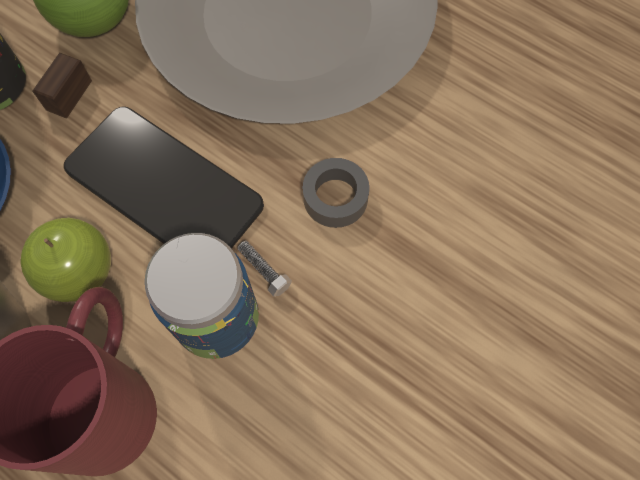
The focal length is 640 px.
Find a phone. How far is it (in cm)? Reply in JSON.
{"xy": [161, 181], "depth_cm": 50.3}
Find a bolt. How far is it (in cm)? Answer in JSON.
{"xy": [265, 270], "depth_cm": 47.2}
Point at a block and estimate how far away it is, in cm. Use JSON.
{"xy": [62, 85], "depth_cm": 51.1}
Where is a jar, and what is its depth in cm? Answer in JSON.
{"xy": [202, 295], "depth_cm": 37.7}
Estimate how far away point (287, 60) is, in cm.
55.0
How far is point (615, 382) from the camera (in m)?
0.451
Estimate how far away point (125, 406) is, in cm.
37.4
